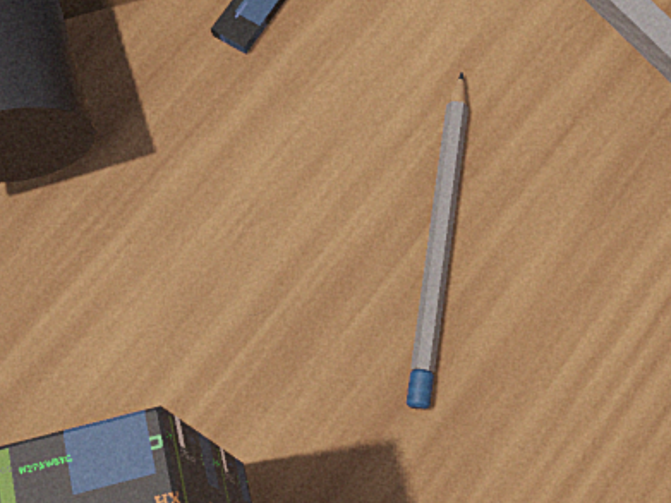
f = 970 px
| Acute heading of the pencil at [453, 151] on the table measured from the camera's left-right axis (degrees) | 81° |
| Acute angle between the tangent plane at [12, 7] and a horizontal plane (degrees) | 35° |
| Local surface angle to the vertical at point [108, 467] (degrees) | 90° |
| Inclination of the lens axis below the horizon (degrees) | 72° |
